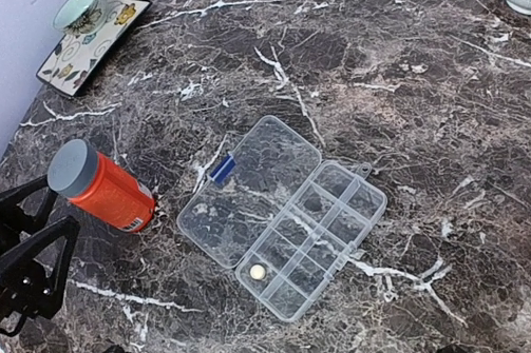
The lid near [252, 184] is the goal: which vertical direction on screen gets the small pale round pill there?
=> up
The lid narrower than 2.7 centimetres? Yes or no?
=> no
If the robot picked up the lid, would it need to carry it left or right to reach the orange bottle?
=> left
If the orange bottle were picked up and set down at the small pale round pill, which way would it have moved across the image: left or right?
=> right
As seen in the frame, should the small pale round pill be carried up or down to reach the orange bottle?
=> up
